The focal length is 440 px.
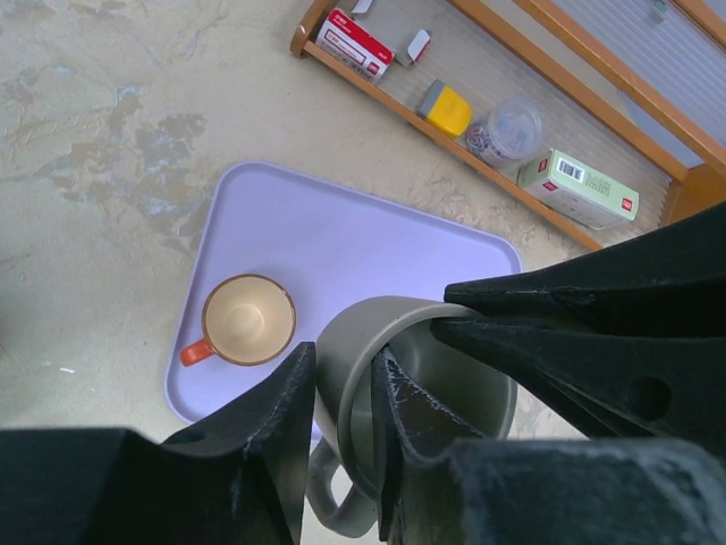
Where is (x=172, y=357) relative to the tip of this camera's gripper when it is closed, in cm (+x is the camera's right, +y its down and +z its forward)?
(-14.1, 3.7, 18.7)

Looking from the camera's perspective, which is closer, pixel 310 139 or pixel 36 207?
pixel 36 207

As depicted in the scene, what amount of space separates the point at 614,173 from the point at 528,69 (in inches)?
6.56

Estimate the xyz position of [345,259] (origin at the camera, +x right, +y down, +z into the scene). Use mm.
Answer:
(-21, -15, 402)

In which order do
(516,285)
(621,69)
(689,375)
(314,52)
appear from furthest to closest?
(314,52) → (621,69) → (516,285) → (689,375)

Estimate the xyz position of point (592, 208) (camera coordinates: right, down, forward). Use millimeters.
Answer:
(235, -71, 460)

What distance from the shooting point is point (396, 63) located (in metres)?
0.455

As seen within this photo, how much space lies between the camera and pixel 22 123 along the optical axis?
13.08 inches

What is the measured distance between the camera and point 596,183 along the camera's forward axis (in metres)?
0.449

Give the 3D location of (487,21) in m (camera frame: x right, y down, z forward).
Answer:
(0.133, -0.287, 0.491)

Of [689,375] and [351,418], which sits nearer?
[689,375]

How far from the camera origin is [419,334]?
17.1 centimetres

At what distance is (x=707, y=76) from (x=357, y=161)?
0.329 metres

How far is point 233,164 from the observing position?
38.3 centimetres

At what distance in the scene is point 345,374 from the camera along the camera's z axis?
4.95 inches

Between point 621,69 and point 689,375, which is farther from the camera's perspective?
point 621,69

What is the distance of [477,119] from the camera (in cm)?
46.5

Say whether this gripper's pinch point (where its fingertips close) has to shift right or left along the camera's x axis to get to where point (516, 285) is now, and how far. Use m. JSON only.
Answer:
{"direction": "right", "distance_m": 0.049}

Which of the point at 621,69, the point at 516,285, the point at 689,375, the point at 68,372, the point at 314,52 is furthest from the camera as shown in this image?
the point at 314,52

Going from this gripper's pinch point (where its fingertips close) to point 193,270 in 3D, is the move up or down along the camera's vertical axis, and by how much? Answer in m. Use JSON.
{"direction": "up", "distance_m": 0.029}

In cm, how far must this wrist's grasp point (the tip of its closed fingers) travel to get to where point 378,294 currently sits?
26.0

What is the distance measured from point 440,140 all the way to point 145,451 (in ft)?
1.419

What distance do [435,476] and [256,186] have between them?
0.372 meters

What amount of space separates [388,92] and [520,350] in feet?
1.293

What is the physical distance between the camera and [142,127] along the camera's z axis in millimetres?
362

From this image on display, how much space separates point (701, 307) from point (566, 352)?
27 millimetres

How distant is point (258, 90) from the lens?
402 mm
